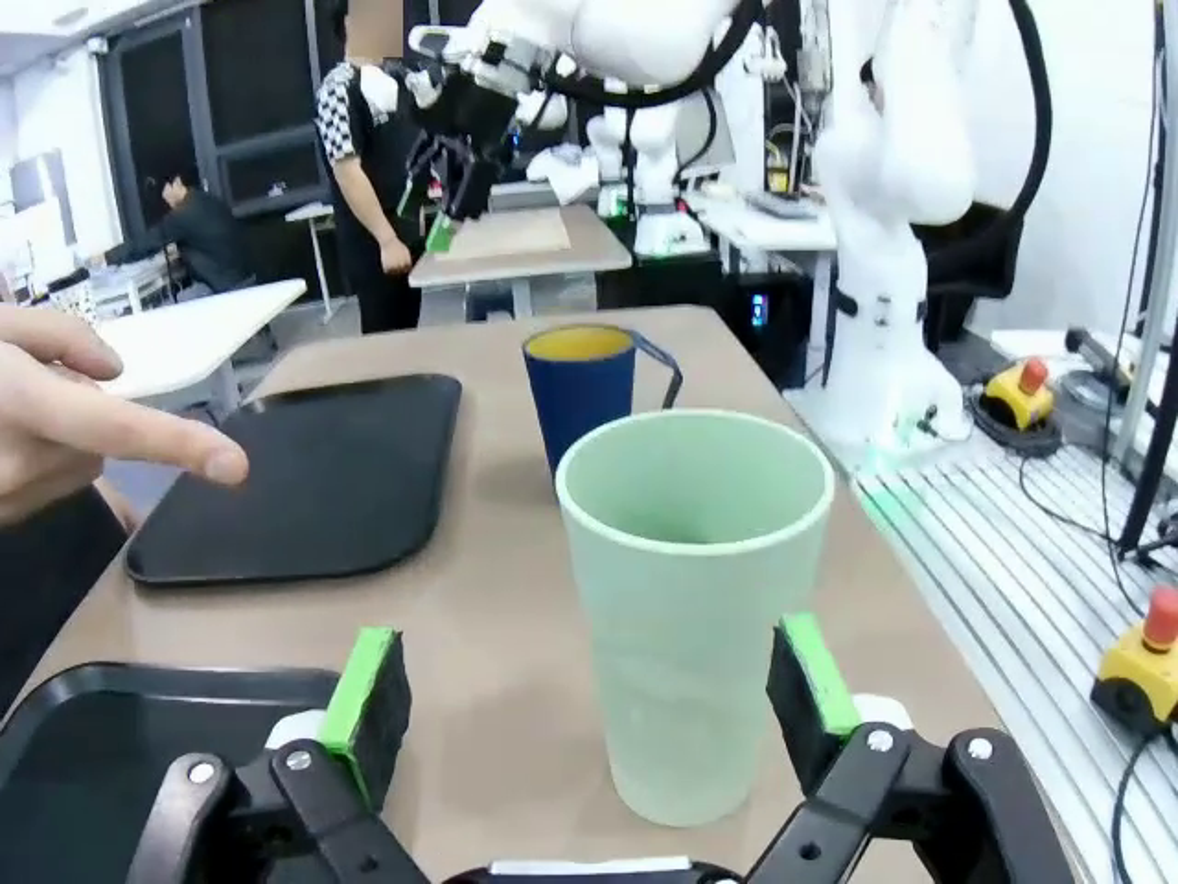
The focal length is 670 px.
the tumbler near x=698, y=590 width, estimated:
3 inches.
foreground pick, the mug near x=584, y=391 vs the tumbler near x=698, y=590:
The tumbler.
